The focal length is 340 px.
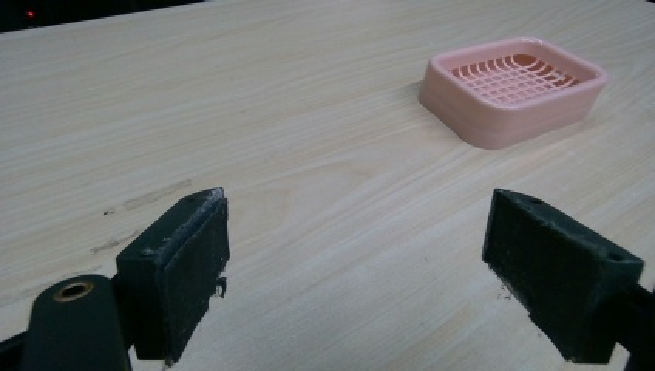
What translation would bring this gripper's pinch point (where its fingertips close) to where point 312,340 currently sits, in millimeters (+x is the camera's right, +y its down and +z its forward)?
(-16, 62, 36)

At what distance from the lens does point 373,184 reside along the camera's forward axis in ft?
0.701

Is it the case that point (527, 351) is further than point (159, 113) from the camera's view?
No

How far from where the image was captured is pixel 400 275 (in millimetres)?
172

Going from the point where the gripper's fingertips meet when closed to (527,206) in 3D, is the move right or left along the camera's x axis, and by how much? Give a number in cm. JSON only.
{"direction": "right", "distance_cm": 3.9}

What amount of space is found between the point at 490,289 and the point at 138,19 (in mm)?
434

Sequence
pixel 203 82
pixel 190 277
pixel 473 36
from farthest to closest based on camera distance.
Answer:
1. pixel 473 36
2. pixel 203 82
3. pixel 190 277

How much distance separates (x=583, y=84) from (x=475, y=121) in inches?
3.46

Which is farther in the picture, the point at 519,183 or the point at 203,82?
the point at 203,82

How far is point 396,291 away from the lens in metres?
0.166

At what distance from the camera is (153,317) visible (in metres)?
0.065

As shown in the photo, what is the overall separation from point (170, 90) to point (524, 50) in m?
0.308

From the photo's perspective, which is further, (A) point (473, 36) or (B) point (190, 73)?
(A) point (473, 36)

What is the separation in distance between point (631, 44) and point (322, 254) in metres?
0.426

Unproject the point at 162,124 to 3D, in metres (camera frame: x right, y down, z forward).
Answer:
(-0.123, -0.046, 0.250)

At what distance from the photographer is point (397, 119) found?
10.28 inches

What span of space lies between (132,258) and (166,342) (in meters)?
0.018

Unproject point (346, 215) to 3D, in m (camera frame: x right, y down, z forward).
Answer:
(0.011, 0.017, 0.197)

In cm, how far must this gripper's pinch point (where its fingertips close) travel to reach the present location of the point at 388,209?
9.1

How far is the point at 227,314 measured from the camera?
0.156 meters

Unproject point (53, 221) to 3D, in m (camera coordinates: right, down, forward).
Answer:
(-0.156, 0.020, 0.189)

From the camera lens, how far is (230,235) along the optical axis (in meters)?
0.186

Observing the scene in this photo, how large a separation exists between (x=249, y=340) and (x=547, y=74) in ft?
0.998

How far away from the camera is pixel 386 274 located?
0.564 feet

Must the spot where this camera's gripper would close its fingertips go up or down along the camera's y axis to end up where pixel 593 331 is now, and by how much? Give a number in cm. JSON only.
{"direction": "down", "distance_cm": 2.1}

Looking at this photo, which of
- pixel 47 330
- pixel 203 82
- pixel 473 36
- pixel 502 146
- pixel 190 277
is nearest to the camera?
pixel 47 330

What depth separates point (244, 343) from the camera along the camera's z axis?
0.484ft
